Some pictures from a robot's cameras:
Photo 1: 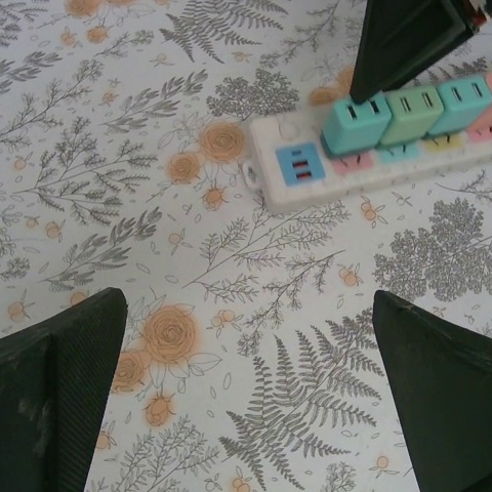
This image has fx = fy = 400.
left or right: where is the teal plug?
Right.
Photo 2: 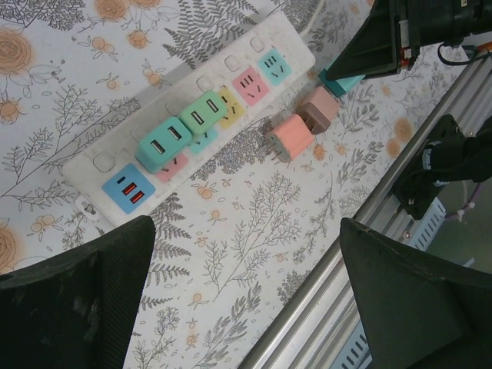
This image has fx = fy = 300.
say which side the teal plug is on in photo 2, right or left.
Left.
